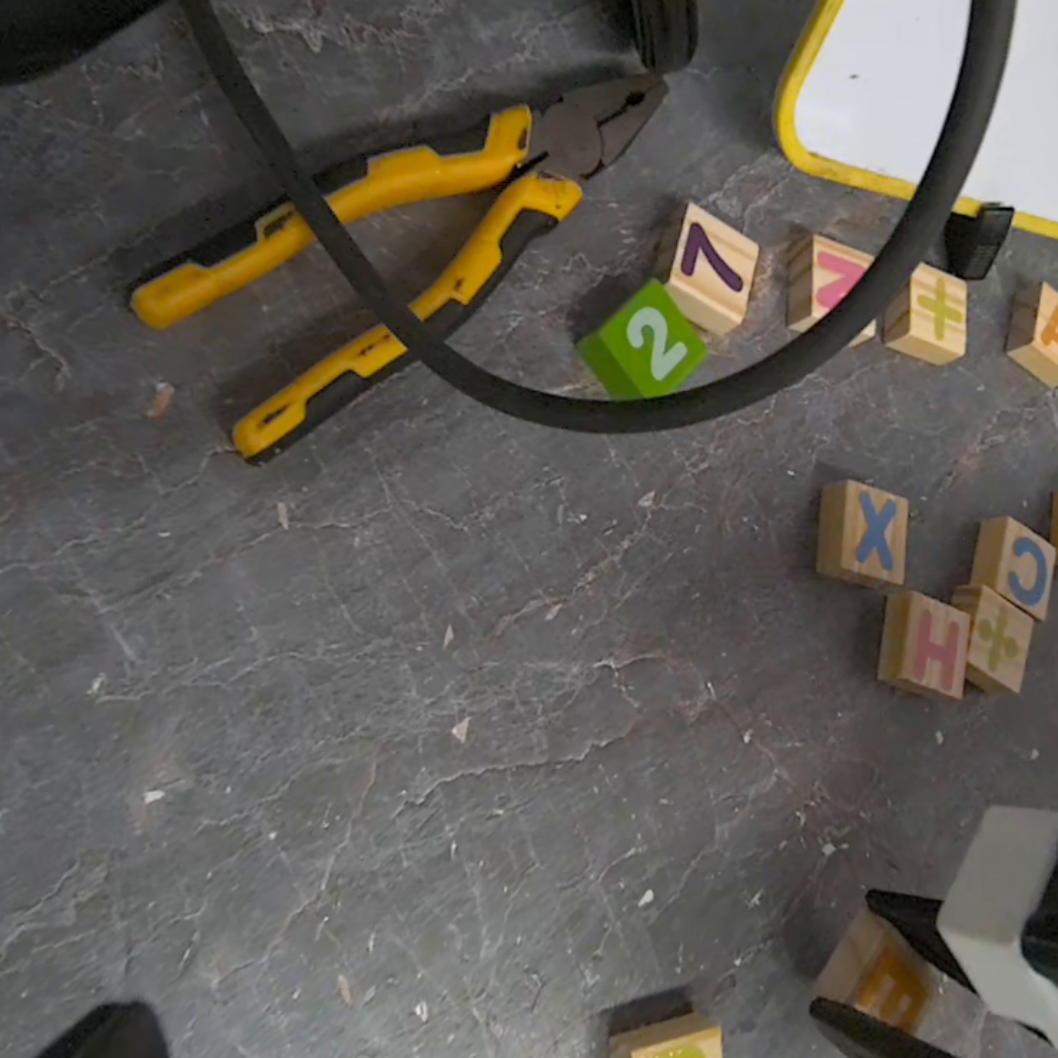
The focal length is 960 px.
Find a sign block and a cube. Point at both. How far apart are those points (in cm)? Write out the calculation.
Sign block: pixel (713, 256), depth ≈ 31.4 cm
Cube: pixel (646, 347), depth ≈ 29.5 cm
Offset in the image plane ≈ 3.8 cm
Depth offset = 31.4 - 29.5 = 1.9 cm
Straight-line distance = sqrt(offset in the image plane^2 + depth offset^2) = sqrt(3.8^2 + 1.9^2) = 4.2 cm
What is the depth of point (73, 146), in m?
0.236
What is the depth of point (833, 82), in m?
0.304
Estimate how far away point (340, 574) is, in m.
0.254
